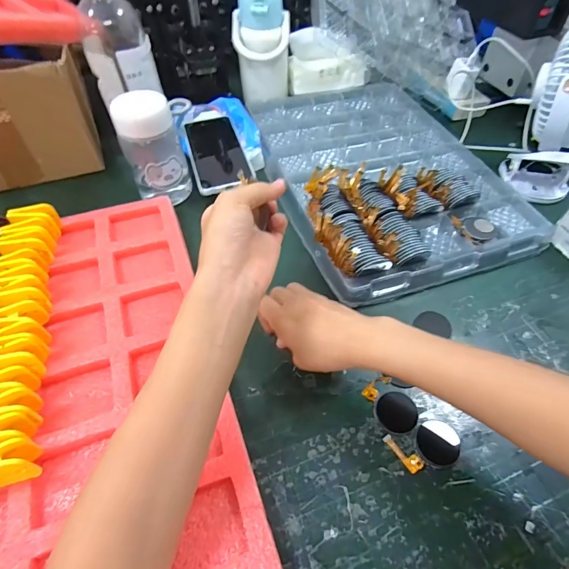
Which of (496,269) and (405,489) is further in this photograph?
(496,269)

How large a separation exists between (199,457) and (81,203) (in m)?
0.51

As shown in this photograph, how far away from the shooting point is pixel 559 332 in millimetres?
387

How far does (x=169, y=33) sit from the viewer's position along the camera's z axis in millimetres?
628

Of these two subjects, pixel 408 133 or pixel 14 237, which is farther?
pixel 408 133

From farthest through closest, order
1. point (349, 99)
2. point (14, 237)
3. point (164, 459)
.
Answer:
point (349, 99) > point (14, 237) > point (164, 459)

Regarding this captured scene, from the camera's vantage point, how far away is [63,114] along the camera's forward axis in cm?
50.6

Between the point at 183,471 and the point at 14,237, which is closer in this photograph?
the point at 183,471

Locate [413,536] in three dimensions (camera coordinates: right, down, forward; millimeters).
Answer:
(103, 200, 276)

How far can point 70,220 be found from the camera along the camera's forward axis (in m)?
0.46

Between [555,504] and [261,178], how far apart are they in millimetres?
532

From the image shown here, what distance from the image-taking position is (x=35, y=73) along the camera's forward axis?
0.47 meters

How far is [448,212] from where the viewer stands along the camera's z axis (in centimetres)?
47.6

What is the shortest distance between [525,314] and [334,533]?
31.5 cm

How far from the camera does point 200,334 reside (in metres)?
0.24

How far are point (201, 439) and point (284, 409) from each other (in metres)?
0.12

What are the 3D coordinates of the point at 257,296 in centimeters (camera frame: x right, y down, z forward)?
(-1.8, 0.9, 26.3)

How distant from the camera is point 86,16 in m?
0.45

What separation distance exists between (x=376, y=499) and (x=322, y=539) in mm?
53

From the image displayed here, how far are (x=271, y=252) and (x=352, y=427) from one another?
17.8cm

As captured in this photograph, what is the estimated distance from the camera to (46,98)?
489 millimetres

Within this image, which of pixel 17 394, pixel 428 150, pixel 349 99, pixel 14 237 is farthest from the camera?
pixel 349 99

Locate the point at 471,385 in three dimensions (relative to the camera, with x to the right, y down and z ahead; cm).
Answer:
(13.1, 7.1, 24.2)
